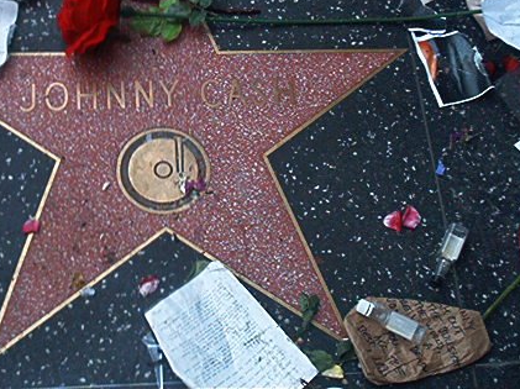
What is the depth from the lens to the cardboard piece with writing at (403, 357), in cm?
132.4
